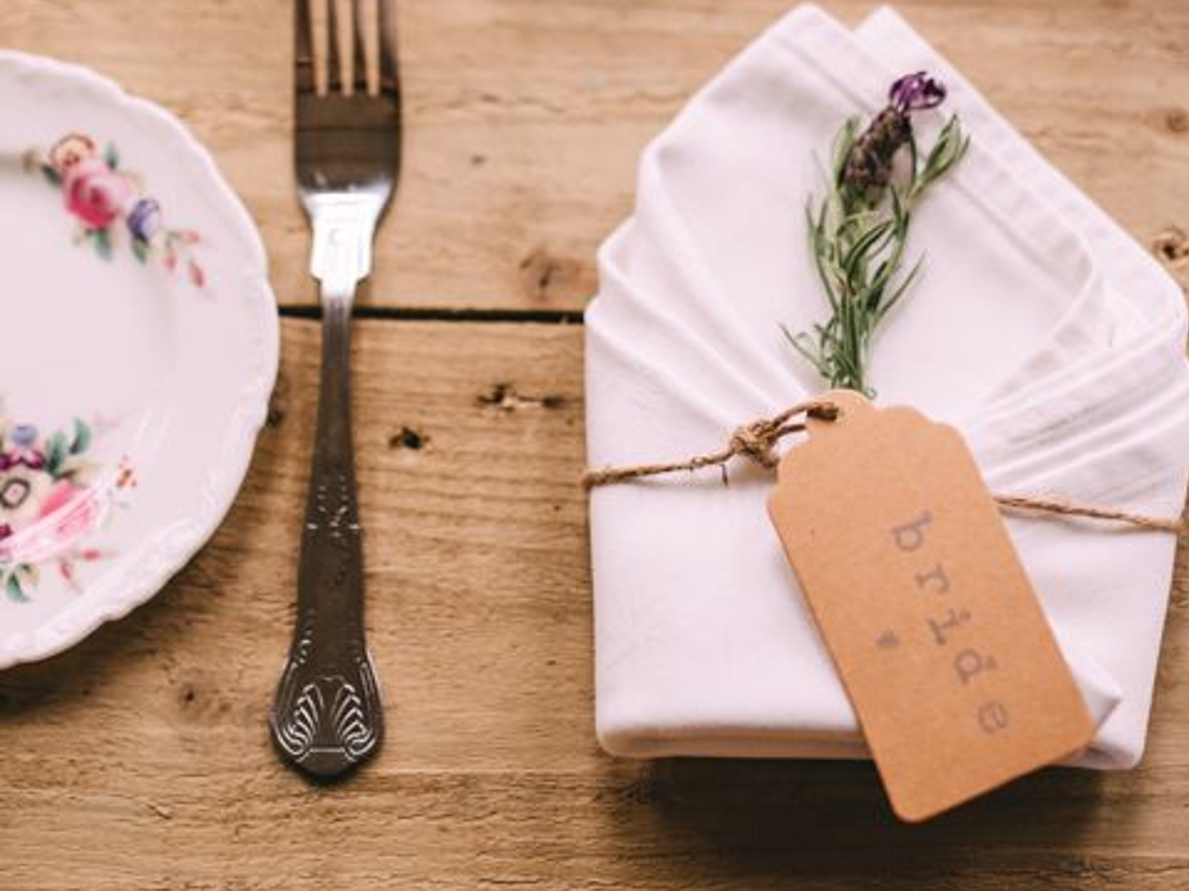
Not the length, the width: how wide is the kraft paper tag, in millimeters? Roughly is fine. Answer: 45
Not the length, the width: how wide is the white folded napkin, in millimeters? Roughly is fine. Answer: 140
I need the length of the kraft paper tag. Report lengths in millimeters. Roughly is fine. Answer: 90
